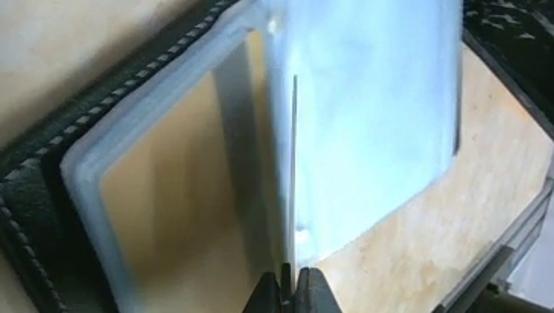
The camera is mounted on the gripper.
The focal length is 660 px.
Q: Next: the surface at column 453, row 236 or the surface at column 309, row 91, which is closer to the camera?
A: surface at column 309, row 91
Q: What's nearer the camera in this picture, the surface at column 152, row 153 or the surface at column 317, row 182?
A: surface at column 152, row 153
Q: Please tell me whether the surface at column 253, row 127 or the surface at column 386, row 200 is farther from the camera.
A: surface at column 386, row 200
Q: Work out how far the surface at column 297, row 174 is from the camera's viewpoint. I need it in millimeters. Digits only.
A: 169
